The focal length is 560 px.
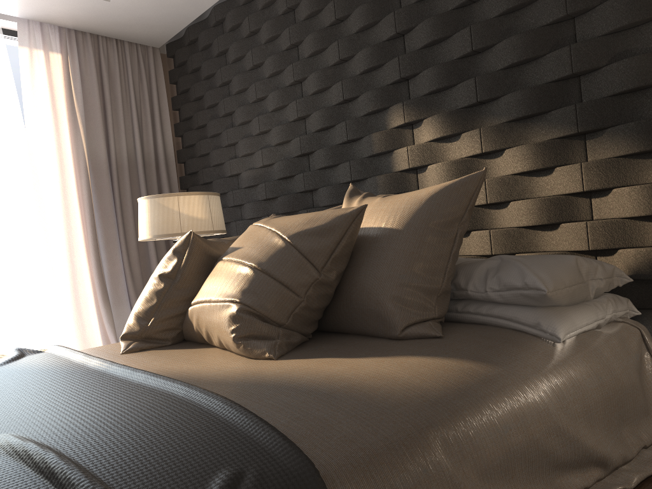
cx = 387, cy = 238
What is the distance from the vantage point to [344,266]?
5.52 ft

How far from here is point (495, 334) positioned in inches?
60.8

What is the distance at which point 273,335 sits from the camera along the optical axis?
1.53 m

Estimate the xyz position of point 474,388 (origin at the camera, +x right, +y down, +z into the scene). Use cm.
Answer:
(19, 32, 121)

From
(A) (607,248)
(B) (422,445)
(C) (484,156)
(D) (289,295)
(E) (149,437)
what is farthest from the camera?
(C) (484,156)

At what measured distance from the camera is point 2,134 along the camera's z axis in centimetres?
342

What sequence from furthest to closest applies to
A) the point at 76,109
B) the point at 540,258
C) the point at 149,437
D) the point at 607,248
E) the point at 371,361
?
the point at 76,109 > the point at 607,248 > the point at 540,258 > the point at 371,361 > the point at 149,437

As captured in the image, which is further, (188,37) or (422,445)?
(188,37)

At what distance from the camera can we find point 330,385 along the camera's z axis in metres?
1.18

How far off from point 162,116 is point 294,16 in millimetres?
1717

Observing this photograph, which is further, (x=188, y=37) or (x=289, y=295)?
(x=188, y=37)

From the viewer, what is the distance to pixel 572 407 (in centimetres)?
130

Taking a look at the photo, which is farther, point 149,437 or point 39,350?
point 39,350

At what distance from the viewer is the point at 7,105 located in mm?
3498

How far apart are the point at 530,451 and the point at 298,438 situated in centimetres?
51

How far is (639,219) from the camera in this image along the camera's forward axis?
1796 mm

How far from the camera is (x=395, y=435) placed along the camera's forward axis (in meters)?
1.01

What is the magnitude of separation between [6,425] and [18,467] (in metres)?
0.26

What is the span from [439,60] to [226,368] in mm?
1553

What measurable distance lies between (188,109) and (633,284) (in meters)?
3.31

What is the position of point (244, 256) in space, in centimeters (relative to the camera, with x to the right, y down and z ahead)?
(-42, 5, 165)

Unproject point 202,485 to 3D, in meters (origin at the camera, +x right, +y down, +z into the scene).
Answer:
(-0.26, 0.35, 0.79)

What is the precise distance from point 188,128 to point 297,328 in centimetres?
298
